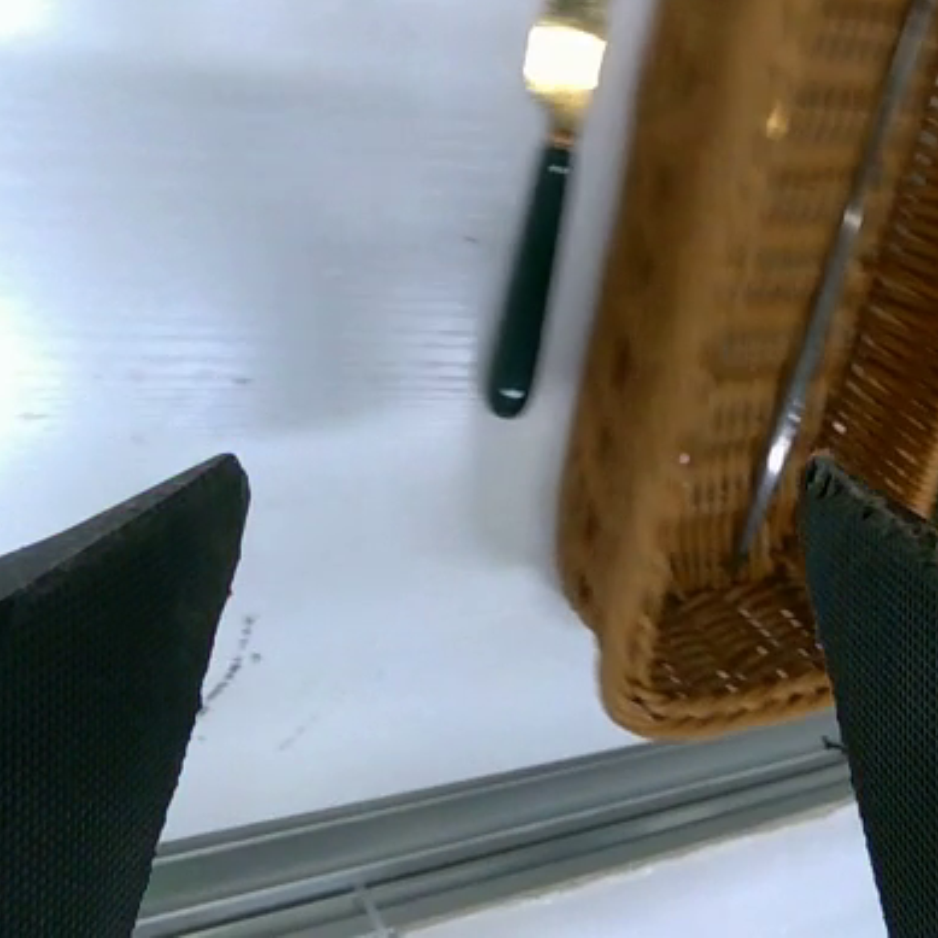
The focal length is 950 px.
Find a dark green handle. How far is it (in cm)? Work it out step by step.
Location: (519, 333)
Edges: (502, 416), (557, 145)
Apparent span = sqrt((557 - 502)^2 + (416 - 145)^2) = 277 px
Physical span ≈ 8.2 cm
Depth = focal length * physical span / apparent span = 950 * 8.2 / 277 = 28.1 cm
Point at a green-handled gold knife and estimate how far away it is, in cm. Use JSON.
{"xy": [567, 39], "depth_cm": 25.2}
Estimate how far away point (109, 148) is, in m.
0.218
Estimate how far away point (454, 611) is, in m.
0.318
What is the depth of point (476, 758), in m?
0.352
